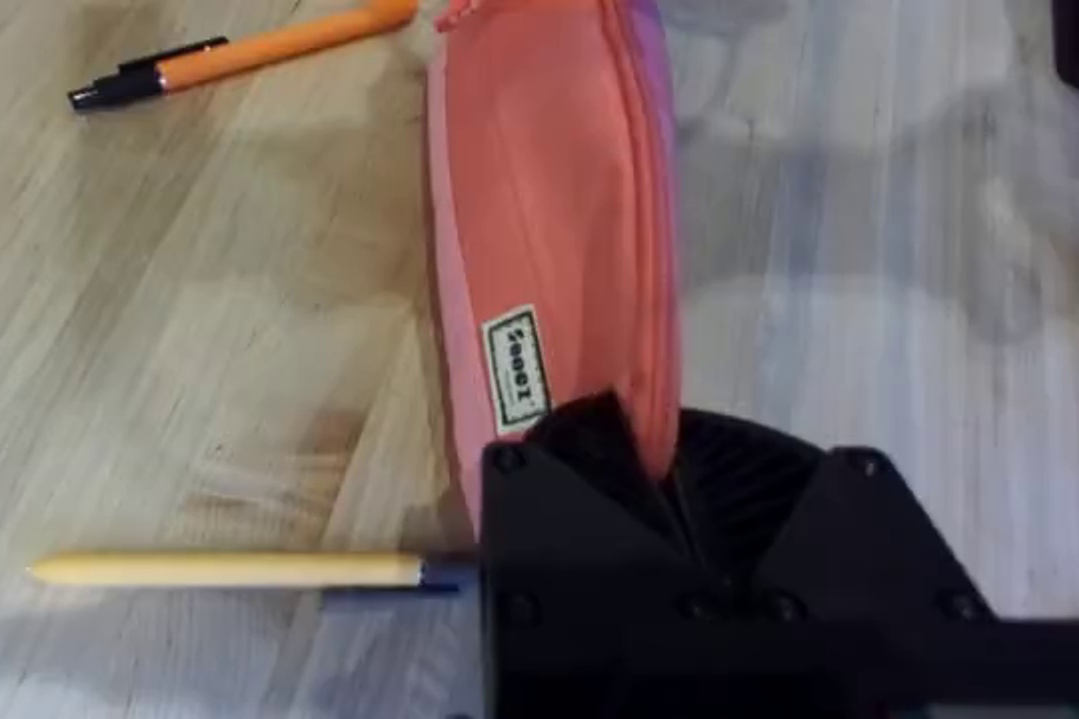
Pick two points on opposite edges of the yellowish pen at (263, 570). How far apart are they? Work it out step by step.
Physical span ≈ 11.7 cm
Edge pixels: (26, 570), (422, 570)
Span in pixels = 422 - 26 = 396 px
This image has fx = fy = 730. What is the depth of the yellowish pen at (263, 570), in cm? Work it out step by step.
Distance from the camera = focal length × physical span / span in pixels = 730 × 11.7 / 396 = 21.6 cm
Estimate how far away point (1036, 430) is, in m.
0.31
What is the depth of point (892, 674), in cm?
8.7
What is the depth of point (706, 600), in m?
0.10
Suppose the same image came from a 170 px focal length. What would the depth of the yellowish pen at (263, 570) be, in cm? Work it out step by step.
Distance from the camera = focal length × physical span / span in pixels = 170 × 11.7 / 396 = 5.0 cm
